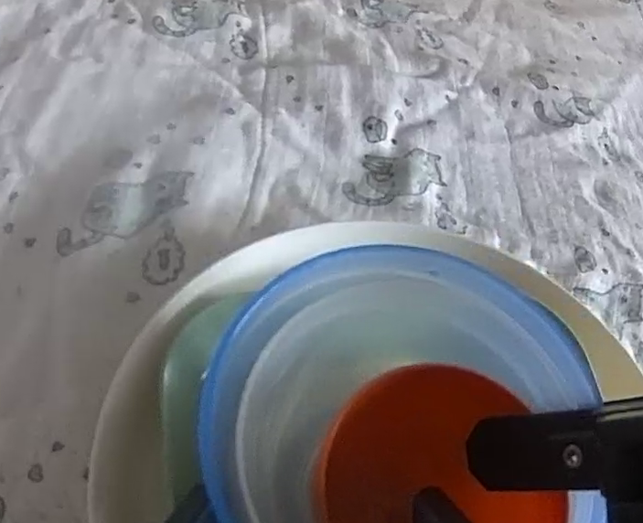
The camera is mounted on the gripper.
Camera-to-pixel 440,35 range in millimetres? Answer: about 351 mm
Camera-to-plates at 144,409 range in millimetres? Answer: about 179 mm
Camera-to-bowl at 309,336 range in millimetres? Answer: about 152 mm
